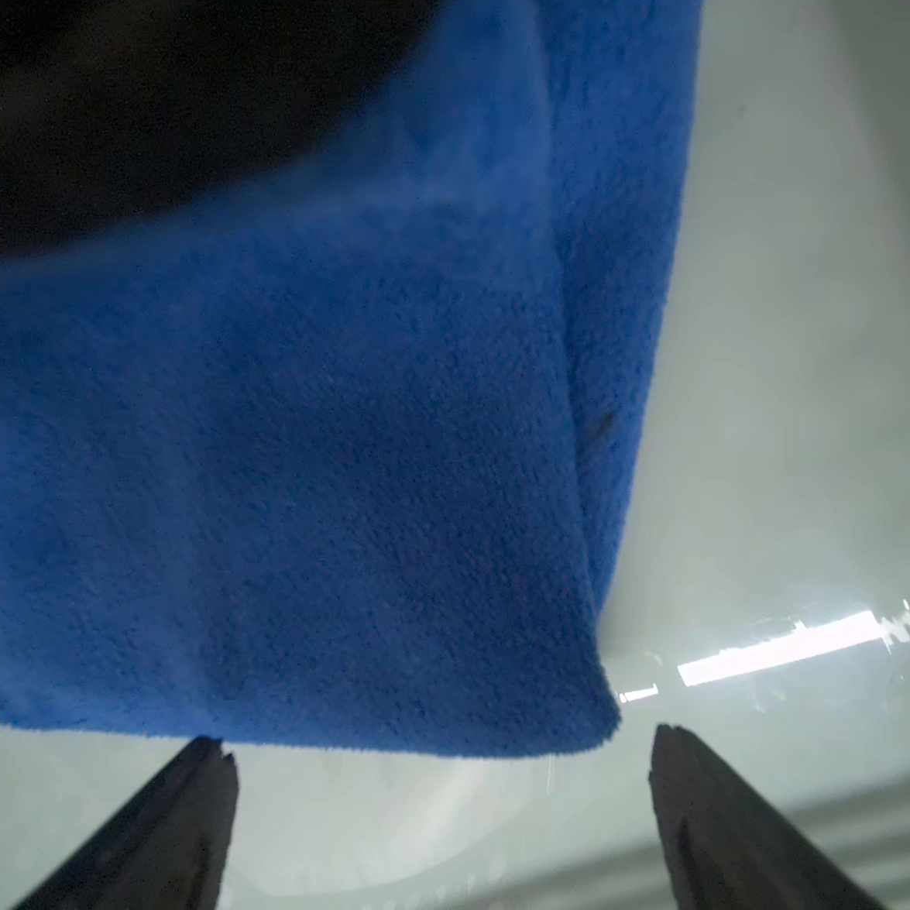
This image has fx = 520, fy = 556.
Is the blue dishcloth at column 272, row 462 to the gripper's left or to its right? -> left
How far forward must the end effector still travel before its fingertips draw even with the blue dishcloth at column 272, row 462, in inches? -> 1 in
